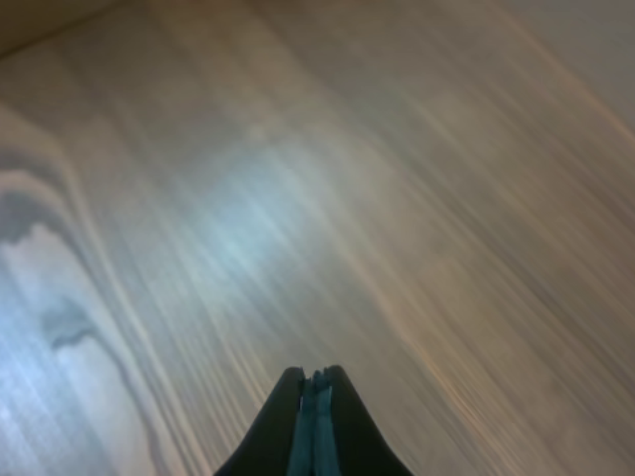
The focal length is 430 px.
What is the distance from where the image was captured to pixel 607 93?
20.15 inches

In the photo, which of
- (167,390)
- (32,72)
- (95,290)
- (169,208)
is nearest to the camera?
(167,390)

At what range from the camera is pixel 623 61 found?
47.8 centimetres

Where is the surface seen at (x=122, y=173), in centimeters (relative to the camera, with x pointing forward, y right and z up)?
(45.7, -20.8, 6.8)

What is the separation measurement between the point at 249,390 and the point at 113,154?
289 mm

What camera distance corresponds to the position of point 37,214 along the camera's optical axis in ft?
1.435

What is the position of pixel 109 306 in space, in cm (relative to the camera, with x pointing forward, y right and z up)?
(41.2, -20.1, -6.6)

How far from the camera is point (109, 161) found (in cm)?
46.1

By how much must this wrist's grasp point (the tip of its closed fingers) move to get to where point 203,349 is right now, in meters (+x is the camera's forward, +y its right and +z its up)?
(0.308, -0.107, -0.071)

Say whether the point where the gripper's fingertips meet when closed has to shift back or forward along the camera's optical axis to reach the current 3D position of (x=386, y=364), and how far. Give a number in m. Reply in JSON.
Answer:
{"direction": "forward", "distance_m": 0.314}

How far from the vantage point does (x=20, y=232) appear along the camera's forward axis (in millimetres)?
431

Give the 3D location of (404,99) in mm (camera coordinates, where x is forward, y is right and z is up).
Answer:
(512, 103, 165)

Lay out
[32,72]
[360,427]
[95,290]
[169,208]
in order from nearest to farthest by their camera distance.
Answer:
[360,427], [95,290], [169,208], [32,72]

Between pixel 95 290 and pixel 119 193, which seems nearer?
pixel 95 290

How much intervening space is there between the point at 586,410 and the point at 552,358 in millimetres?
55

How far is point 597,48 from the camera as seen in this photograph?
0.493 meters

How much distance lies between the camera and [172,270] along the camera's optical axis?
0.426 m

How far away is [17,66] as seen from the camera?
1.619 ft

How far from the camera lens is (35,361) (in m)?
0.392

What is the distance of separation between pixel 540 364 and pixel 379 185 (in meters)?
0.242

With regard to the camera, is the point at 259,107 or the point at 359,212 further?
the point at 259,107

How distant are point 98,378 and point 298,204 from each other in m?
0.253

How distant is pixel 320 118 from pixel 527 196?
249mm

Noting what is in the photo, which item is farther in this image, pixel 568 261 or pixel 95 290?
pixel 568 261

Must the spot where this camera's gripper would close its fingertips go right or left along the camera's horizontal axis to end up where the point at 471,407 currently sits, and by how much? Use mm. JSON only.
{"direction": "right", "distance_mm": 145}

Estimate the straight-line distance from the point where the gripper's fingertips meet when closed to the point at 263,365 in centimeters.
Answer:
32.2

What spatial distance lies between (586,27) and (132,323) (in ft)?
1.936
